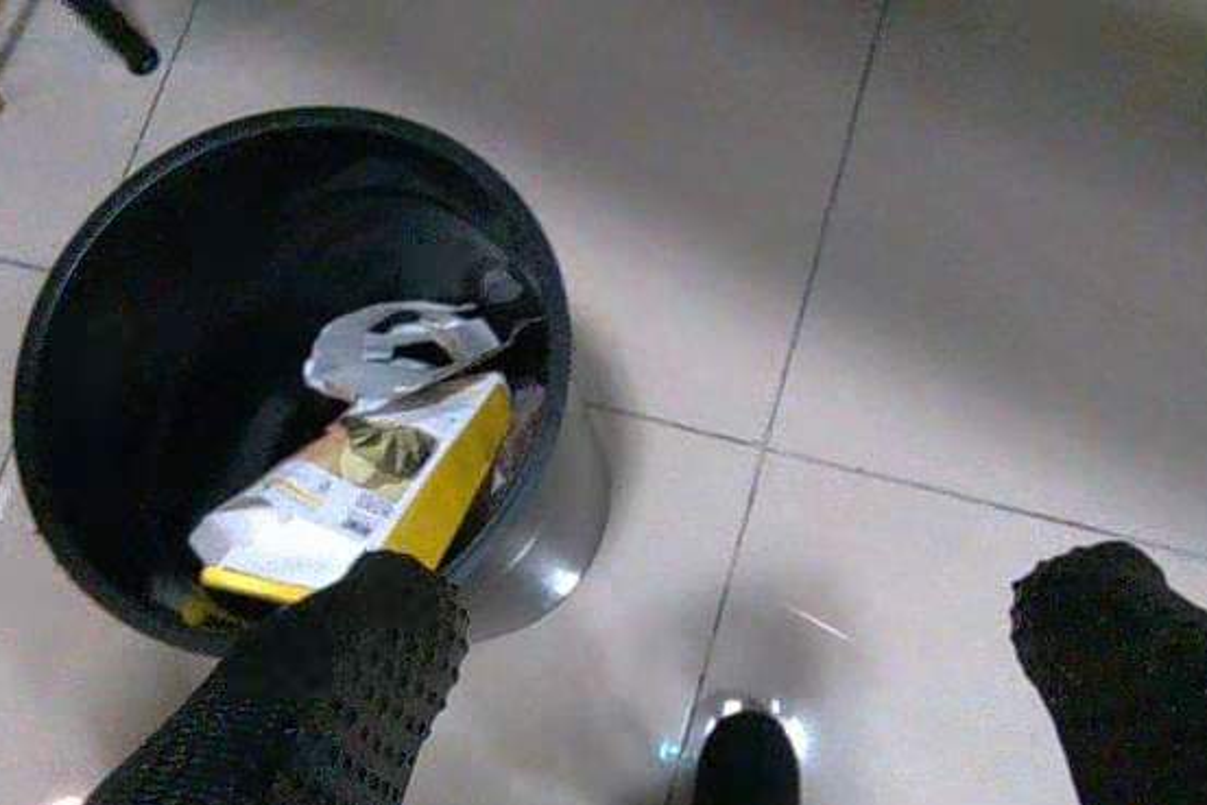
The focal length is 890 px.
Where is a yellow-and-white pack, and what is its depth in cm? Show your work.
Pixel: (391, 478)
Opposite edges: (194, 550), (492, 458)
Size in the image = sqrt((492 - 194)^2 + (550 - 458)^2) = 312 px
Real size ≈ 16.2 cm
Depth = focal length * real size / size in the image = 890 * 16.2 / 312 = 46.2 cm
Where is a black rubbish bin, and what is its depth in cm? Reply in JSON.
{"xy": [184, 306], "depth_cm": 45.7}
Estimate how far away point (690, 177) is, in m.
0.652
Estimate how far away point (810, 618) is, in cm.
59.9
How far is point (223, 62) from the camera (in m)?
0.700
